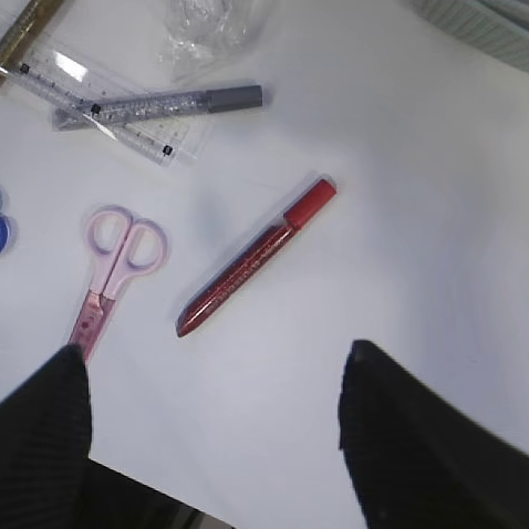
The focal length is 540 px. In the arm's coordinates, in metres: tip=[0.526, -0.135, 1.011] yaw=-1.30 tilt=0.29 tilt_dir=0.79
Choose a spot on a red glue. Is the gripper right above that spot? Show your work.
Red glue: pixel (252, 258)
Spot straight below the gripper: (257, 224)
Error right in the image ≈ -0.002 m
Error up in the image ≈ -0.019 m
Image right, in the arm's axes = (cos(yaw), sin(yaw)) = (cos(-1.30), sin(-1.30)) = (0.267, -0.964)
Image up, in the arm's axes = (-sin(yaw), cos(yaw)) = (0.964, 0.267)
Move = error right × image right + error up × image up = -0.002 × (0.267, -0.964) + (-0.019) × (0.964, 0.267) = (-0.019, -0.003) m
Target = tip + move = (0.526, -0.135) + (-0.019, -0.003) = (0.507, -0.138) m
Distance to move = √((-0.019)² + (-0.003)²) = 0.019 m
Lined up (within 0.02 m)? 0.019 < 0.02, so yes
